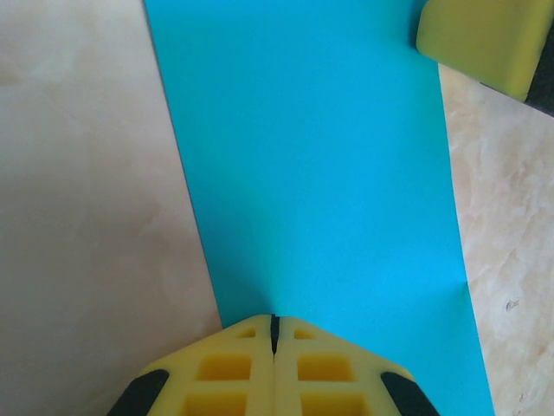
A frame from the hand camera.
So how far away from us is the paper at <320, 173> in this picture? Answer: 98 millimeters
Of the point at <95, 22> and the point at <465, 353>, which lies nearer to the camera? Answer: the point at <95, 22>
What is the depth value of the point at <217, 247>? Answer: 84 millimeters
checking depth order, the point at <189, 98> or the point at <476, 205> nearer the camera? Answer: the point at <189, 98>
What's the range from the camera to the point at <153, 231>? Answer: 75 millimeters
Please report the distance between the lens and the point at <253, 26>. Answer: 81 millimeters
